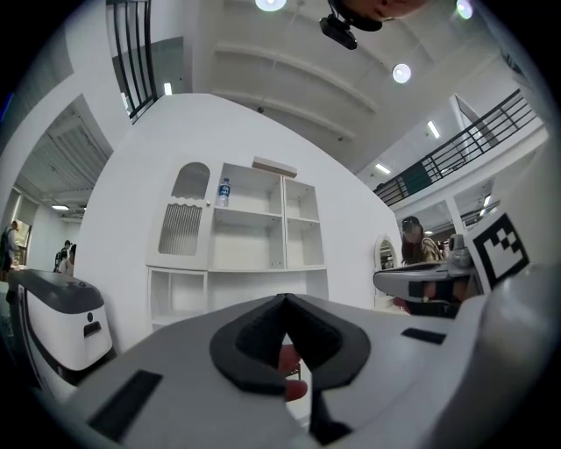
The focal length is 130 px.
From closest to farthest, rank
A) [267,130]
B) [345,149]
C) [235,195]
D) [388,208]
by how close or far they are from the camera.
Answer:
[235,195], [267,130], [388,208], [345,149]

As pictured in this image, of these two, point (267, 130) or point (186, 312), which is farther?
point (267, 130)

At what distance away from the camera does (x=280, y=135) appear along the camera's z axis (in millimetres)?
1466

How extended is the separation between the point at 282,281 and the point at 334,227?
28.31 inches

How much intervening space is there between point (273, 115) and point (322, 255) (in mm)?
4484

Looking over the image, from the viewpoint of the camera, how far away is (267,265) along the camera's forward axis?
0.91 metres

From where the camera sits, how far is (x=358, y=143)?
4094 millimetres

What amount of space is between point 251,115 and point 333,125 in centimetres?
369.5

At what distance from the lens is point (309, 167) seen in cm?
141.8

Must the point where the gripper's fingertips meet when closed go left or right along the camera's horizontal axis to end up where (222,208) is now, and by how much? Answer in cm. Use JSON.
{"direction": "left", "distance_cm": 32.5}

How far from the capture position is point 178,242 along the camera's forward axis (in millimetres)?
515

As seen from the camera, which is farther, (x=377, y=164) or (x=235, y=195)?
(x=377, y=164)

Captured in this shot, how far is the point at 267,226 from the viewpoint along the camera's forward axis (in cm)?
94.4

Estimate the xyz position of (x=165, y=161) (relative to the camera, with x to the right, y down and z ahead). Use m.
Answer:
(-1.016, -0.558, 0.857)

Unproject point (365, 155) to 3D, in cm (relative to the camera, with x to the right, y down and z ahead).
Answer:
(303.9, -257.9, 404.0)

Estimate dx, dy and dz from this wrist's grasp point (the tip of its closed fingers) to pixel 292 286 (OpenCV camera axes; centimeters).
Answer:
(6.8, 40.3, 82.9)

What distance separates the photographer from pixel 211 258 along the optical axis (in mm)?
698

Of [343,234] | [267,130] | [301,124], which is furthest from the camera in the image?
[301,124]

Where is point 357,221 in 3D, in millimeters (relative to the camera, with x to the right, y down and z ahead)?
(877, -52, 1421)

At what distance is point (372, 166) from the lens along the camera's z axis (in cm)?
416.5

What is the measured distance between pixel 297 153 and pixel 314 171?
29.2 centimetres

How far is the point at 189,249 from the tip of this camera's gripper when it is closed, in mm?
603

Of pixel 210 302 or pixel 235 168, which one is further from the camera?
pixel 235 168

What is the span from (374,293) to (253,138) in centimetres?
219.7

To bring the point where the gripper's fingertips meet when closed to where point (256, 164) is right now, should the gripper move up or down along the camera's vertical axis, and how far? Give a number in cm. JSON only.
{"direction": "up", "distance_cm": 45.7}

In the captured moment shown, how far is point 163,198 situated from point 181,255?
0.32m

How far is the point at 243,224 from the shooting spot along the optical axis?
0.87m
